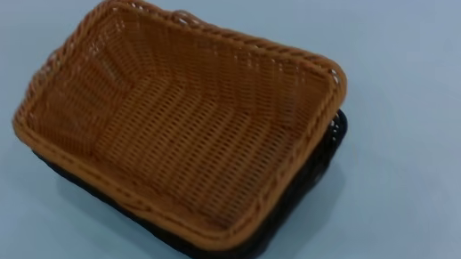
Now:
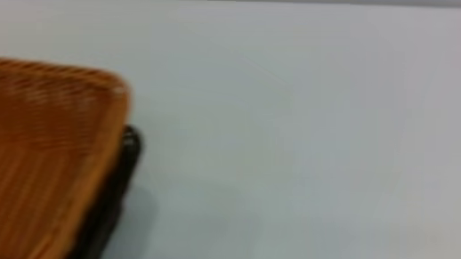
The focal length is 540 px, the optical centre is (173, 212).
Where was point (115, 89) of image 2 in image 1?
[332, 78]
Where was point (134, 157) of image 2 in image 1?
[335, 142]
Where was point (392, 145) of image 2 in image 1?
out of view
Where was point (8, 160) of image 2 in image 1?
[215, 119]
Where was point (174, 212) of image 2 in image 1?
[360, 190]
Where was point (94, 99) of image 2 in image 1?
[308, 81]
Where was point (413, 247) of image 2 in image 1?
out of view
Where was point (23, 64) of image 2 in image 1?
[247, 38]
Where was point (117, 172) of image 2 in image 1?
[316, 154]
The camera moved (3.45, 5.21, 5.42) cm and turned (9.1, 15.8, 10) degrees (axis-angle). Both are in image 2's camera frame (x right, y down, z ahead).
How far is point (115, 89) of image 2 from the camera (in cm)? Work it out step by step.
Same point in image 1: (332, 78)
Lens distortion: small
Without the rotation = (332, 78) rotated by (-9.1, -15.8, -10) degrees = (160, 158)
Shift in y = 158 - 89 = 69 px
Pixels from centre = 158 - 212 = -54 px
Depth = (focal length * move down - pixels from centre * move ahead) / shift = (540 * 5.21 - (-54) * 5.42) / 69 = (2813.4 - (-292.68)) / 69 = 3106.08 / 69 = 45.0 cm
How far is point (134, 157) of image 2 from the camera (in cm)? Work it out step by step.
Same point in image 1: (335, 142)
Lens distortion: small
Without the rotation = (335, 142) rotated by (-9.1, -15.8, -10) degrees = (175, 216)
Shift in y = 216 - 157 = 59 px
Pixels from centre = 216 - 212 = 4 px
Depth = (focal length * move down - pixels from centre * move ahead) / shift = (540 * 5.21 - 4 * 5.42) / 59 = (2813.4 - 21.68) / 59 = 2791.72 / 59 = 47.3 cm
